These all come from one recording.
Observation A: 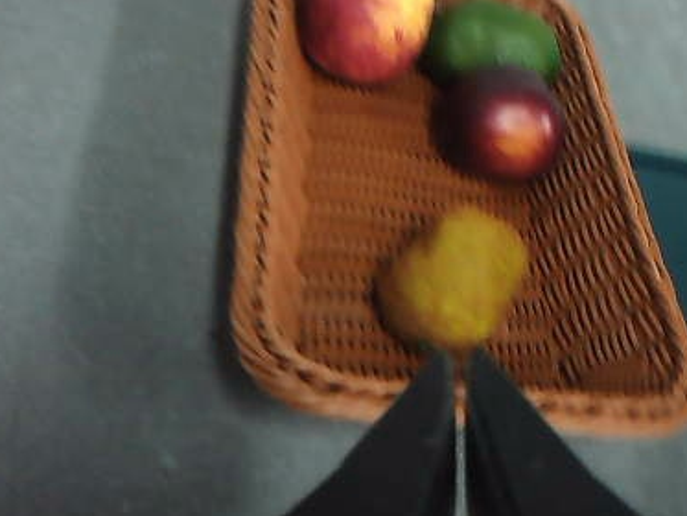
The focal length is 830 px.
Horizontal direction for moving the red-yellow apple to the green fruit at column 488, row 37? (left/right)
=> Right
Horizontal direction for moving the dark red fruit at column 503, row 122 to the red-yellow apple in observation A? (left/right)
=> Left
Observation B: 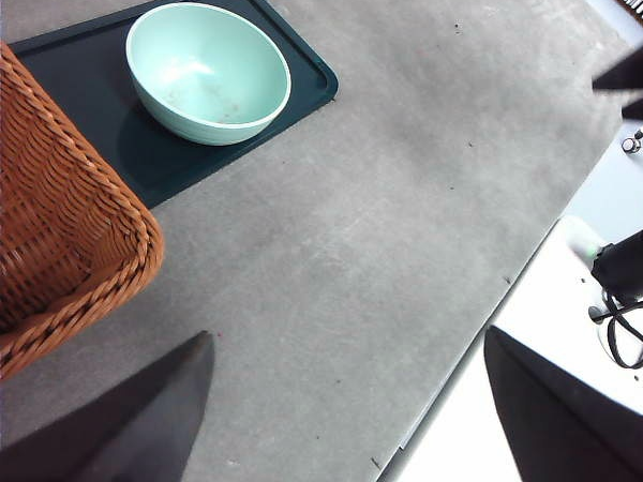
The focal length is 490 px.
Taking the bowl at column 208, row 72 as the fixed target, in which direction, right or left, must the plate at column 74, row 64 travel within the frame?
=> Right
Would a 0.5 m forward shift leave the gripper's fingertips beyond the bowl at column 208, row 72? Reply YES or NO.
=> YES
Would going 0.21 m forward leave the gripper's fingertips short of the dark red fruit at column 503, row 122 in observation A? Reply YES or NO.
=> YES
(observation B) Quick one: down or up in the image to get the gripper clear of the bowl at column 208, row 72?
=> Down
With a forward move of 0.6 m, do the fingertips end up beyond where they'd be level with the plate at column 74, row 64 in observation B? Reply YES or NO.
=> YES
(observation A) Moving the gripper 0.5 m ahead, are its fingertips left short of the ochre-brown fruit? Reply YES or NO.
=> NO
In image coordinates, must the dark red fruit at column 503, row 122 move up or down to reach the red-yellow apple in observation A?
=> Up
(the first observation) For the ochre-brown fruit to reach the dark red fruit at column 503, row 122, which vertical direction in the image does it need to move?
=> Up
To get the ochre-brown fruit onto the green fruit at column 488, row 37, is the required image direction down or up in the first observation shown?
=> Up
